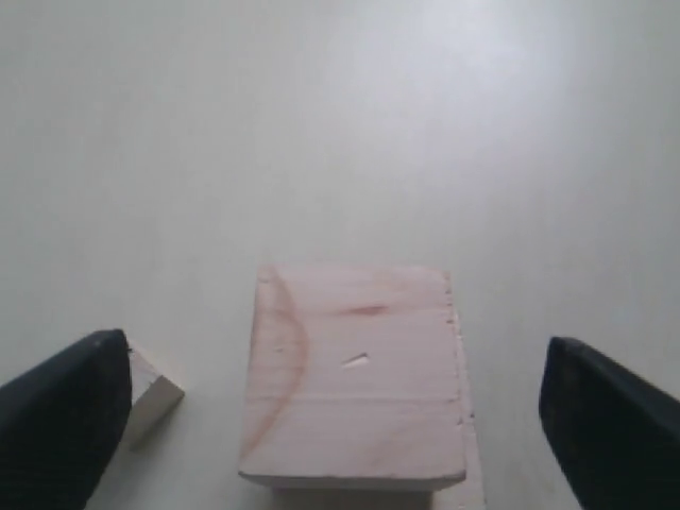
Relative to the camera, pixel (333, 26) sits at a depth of 41.2 cm.
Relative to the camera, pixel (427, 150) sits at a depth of 35.4 cm.
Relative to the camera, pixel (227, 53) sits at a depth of 40.1 cm.
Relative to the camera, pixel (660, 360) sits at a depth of 28.5 cm.
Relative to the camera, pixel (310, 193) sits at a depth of 34.1 cm.
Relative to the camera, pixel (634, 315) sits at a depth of 29.7 cm.
